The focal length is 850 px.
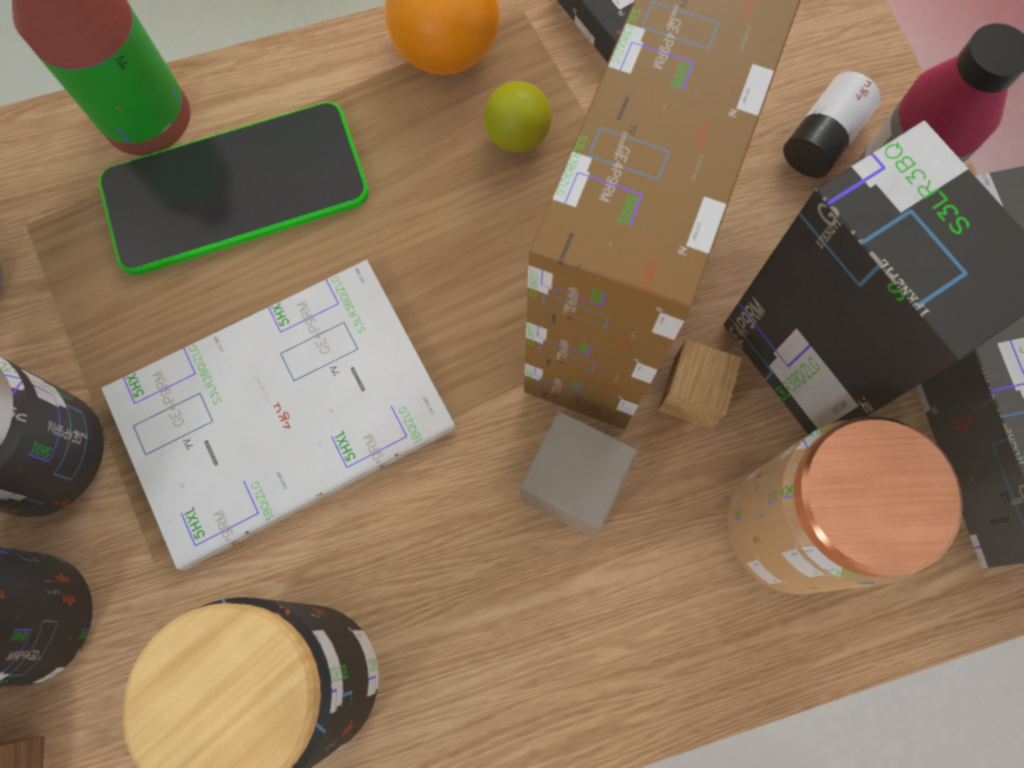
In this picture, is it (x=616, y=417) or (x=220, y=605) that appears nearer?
(x=220, y=605)

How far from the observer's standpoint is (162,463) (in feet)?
1.59

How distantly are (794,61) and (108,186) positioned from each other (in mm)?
458

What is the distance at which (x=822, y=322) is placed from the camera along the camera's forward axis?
1.356 feet

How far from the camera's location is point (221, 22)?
4.515ft

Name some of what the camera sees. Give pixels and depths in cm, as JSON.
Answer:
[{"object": "block", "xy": [577, 474], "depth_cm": 44.5}, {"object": "jar", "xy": [847, 509], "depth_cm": 35.9}]

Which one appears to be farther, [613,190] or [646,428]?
[646,428]

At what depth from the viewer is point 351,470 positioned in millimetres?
483

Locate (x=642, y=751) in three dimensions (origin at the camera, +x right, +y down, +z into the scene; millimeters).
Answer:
(70, 196, 451)

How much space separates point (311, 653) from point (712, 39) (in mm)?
295

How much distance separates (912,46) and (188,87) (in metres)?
1.22

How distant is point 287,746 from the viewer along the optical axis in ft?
1.04

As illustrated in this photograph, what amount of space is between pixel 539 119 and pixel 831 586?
0.31 metres

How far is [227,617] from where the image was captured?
13.01 inches

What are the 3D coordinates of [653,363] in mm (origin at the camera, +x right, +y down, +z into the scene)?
(63, -9, 377)

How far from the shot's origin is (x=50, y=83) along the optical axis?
1345mm

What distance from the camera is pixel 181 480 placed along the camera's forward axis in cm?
48.2
